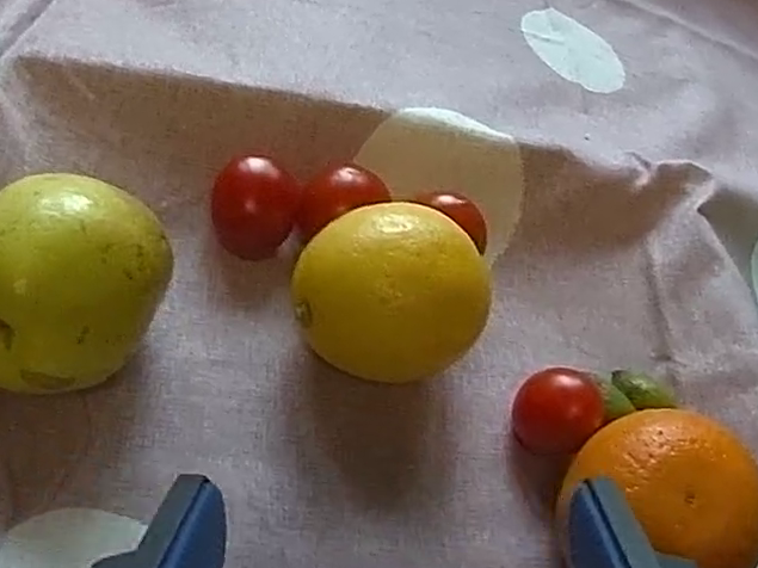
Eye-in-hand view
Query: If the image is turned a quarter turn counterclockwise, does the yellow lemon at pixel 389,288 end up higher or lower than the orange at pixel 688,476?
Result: Lower.
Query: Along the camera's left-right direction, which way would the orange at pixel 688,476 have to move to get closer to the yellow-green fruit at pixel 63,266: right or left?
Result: Left.
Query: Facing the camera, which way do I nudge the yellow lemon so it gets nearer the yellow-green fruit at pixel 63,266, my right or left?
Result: Right.
